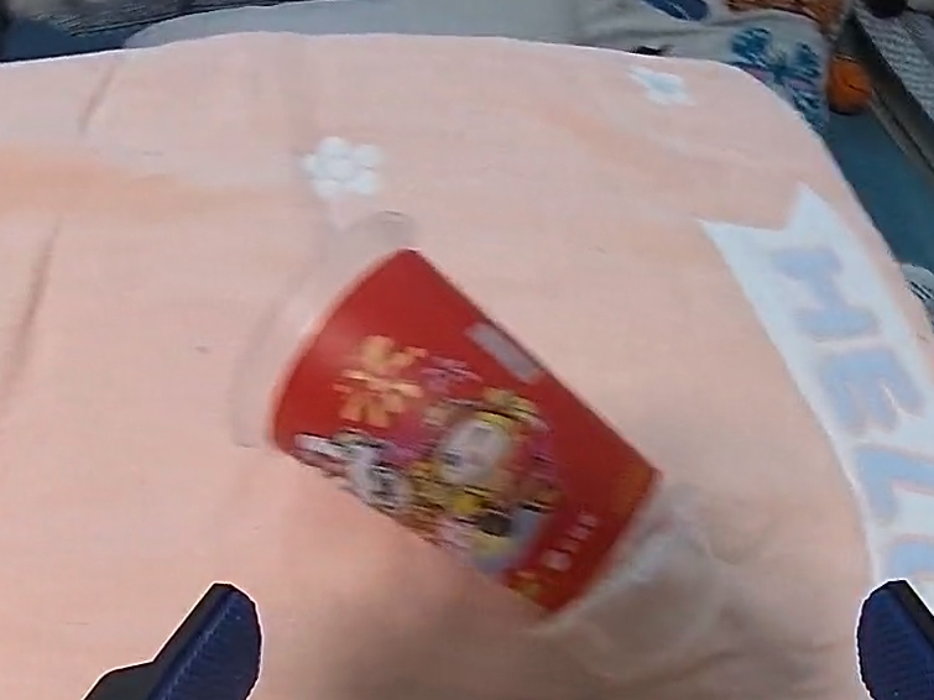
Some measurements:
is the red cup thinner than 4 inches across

yes

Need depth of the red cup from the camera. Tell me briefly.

Estimated at 8.0 inches.

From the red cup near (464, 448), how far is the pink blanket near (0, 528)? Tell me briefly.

Roughly 6.8 inches in a straight line.

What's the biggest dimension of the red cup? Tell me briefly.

About 4.1 inches.

